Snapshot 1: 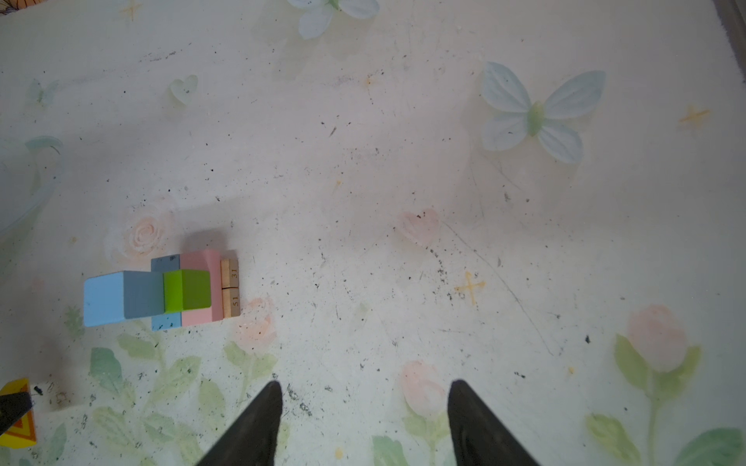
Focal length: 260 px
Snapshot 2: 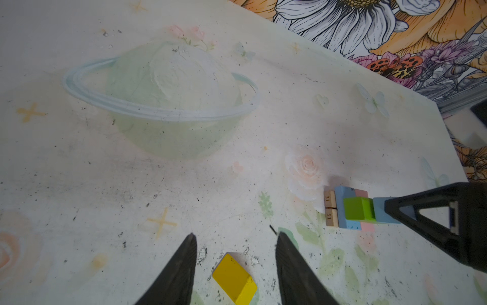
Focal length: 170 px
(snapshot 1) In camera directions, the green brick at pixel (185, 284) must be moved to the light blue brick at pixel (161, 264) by 4 centimetres left, 1 centimetre up and 3 centimetres forward.
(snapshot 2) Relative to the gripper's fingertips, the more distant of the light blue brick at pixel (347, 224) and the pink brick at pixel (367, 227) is the pink brick.
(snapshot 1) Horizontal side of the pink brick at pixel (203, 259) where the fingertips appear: right
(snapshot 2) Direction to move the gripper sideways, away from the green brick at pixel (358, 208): left.
